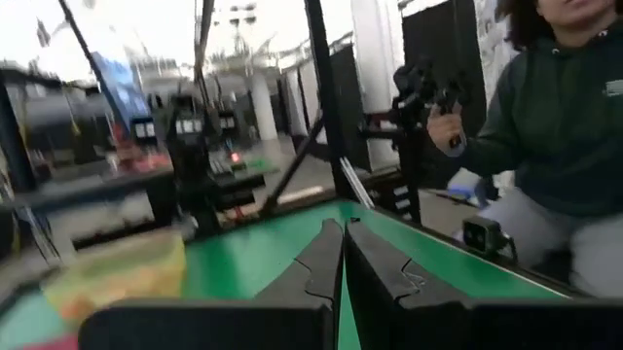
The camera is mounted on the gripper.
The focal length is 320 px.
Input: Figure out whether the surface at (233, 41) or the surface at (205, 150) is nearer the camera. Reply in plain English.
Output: That would be the surface at (205, 150).
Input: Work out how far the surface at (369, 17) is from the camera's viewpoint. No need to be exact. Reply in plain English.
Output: Around 3.2m.
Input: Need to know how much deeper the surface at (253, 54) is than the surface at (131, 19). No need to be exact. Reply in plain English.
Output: 1.1m behind.
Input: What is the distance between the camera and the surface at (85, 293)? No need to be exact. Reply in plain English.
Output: 0.5m from the camera.
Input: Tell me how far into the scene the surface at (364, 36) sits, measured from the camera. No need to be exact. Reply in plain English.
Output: Looks like 3.3m.
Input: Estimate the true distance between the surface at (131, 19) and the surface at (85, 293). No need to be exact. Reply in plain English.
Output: 2.7m or so.
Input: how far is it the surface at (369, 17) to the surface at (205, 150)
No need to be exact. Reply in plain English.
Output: They're about 3.1m apart.
